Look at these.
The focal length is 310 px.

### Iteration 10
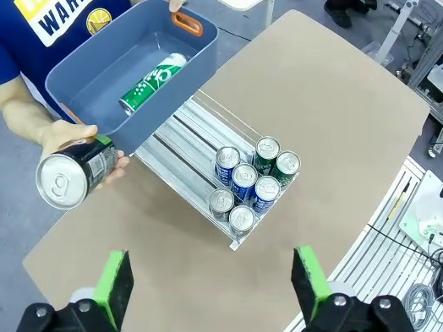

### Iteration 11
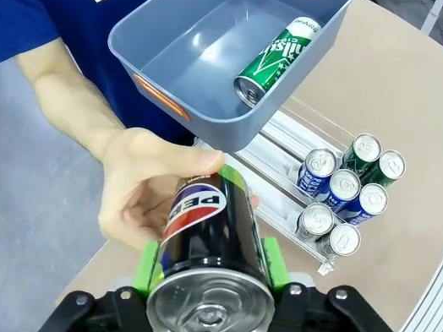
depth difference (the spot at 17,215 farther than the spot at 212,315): 148 cm
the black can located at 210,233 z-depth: 12 cm
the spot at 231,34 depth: 41 cm
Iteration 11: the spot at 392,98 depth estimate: 65 cm
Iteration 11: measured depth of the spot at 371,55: 69 cm
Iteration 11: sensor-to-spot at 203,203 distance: 14 cm
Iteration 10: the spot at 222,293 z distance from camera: 67 cm
